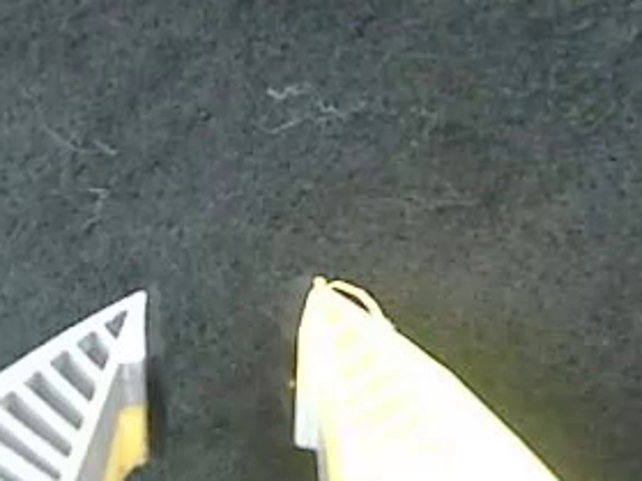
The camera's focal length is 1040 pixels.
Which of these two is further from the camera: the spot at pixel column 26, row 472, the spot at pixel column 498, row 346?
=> Probably the spot at pixel column 498, row 346.
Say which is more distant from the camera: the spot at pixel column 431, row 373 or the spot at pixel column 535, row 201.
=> the spot at pixel column 535, row 201
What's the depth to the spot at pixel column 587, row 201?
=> Roughly 14.6 cm from the viewpoint.
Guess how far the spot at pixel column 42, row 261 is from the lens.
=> Estimated at 14.8 cm.
